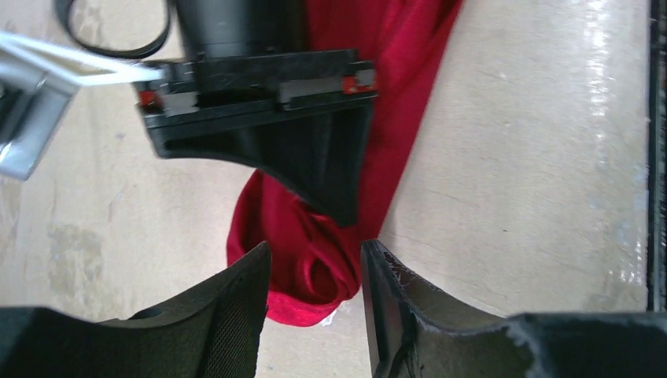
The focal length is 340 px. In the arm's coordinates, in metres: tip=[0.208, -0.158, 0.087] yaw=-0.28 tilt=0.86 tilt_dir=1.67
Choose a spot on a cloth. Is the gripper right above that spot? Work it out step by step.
Cloth: pixel (396, 31)
Where the gripper would land: (372, 226)
Gap right in the image ≈ 0.019 m
Gap up in the image ≈ 0.114 m
Image right, in the arm's axes = (cos(yaw), sin(yaw)) = (cos(-0.28), sin(-0.28)) = (0.961, -0.276)
Image up, in the arm's axes = (-sin(yaw), cos(yaw)) = (0.276, 0.961)
Move = gap right · image right + gap up · image up = 0.019 · (0.961, -0.276) + 0.114 · (0.276, 0.961) = (0.050, 0.104) m
Target = tip + move = (0.208, -0.158) + (0.050, 0.104) = (0.258, -0.054) m
Length of the move = √(0.050² + 0.104²) = 0.115 m
Lined up (within 0.02 m)? 0.115 ≥ 0.02, so no
